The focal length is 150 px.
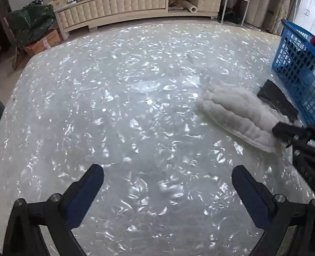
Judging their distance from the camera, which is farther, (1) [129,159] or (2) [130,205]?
(1) [129,159]

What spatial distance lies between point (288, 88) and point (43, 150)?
50.0 cm

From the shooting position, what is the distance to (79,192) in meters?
0.073

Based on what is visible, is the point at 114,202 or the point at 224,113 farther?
the point at 224,113

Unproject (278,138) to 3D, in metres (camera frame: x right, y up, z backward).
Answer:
(0.180, -0.019, -0.175)

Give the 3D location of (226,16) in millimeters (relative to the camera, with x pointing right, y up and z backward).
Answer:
(783, 1280, -1255)

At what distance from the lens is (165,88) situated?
248 mm

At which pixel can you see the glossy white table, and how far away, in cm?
(115, 128), 21.5 cm

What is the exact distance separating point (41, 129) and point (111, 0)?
141.5cm

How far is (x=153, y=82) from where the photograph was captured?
0.255m

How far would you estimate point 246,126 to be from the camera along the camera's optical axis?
0.647 ft

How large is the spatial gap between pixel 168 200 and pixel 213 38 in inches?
15.44

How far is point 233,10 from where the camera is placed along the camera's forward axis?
1.245 meters

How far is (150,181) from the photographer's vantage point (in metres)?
0.179

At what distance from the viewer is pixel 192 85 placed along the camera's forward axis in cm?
25.0

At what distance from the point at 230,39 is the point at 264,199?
16.56 inches

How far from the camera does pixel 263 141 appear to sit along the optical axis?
185 mm

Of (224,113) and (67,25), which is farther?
(67,25)
